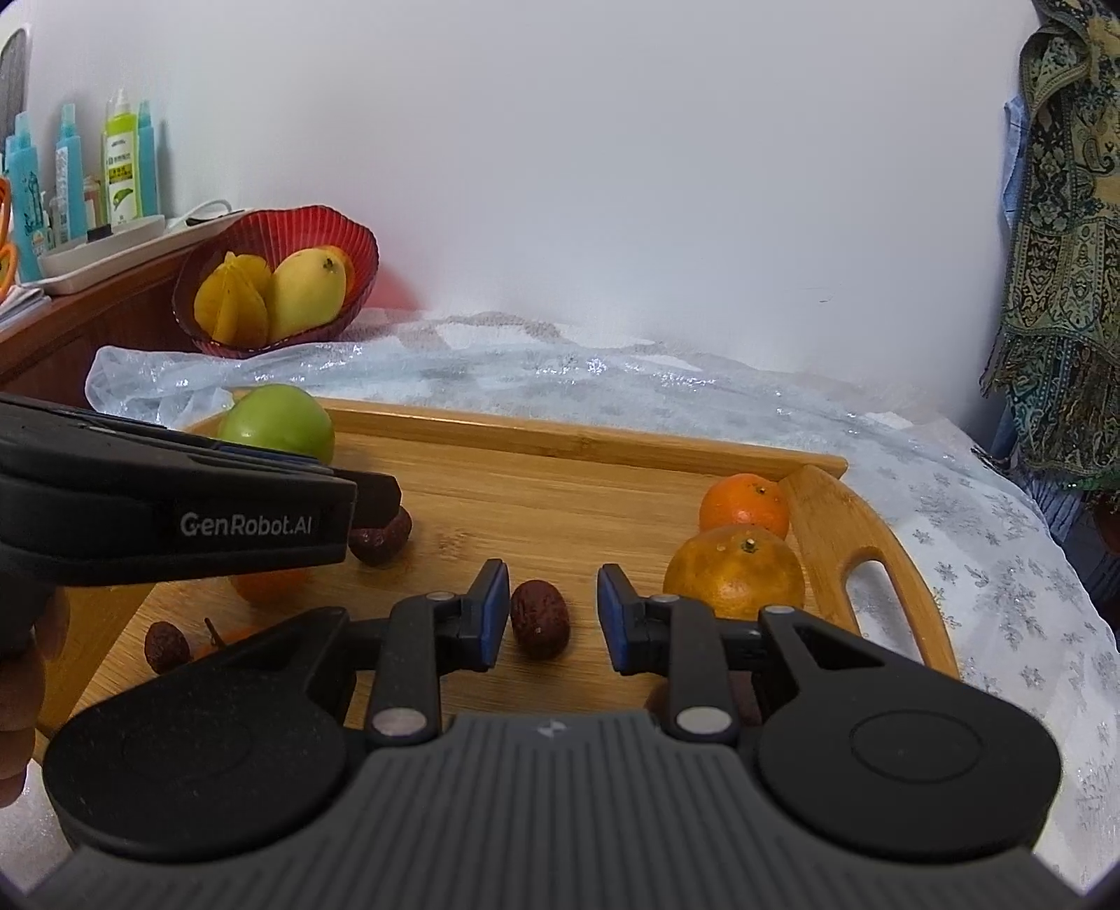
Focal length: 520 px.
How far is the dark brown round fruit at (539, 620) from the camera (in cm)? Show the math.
Real size: about 3.0 cm
Edges: (532, 580), (547, 659)
Apparent size = sqrt((547 - 532)^2 + (659 - 580)^2) = 80 px
Distance from the camera = focal length * real size / apparent size = 520 * 3.0 / 80 = 19.5 cm
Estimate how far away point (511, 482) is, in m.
0.268
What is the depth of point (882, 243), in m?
0.456
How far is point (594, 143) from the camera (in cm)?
47.1
